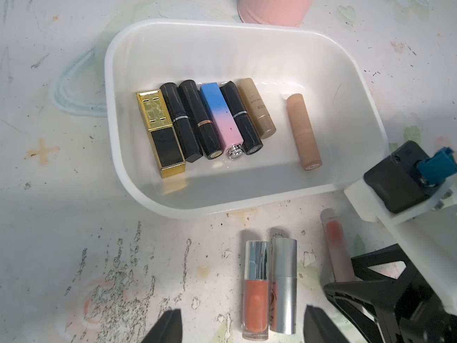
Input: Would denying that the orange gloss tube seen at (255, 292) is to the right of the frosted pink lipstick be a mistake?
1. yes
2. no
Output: 2
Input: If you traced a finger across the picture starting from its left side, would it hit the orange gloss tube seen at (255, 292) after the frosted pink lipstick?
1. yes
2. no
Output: 2
